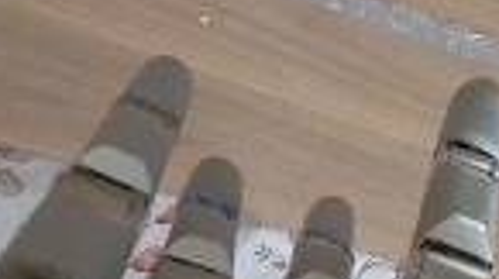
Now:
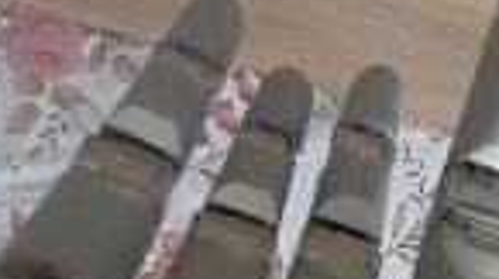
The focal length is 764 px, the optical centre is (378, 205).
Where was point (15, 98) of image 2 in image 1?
out of view
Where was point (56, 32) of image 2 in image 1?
out of view
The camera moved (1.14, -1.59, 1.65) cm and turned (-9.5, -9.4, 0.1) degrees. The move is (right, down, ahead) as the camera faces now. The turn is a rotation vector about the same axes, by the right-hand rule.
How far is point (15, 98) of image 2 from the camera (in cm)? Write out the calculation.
Match in image 1: out of view, so can't triangulate
Depth by eye ≈ 52.2 cm
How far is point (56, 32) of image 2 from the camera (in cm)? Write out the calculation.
Match in image 1: out of view, so can't triangulate
Depth by eye ≈ 53.3 cm
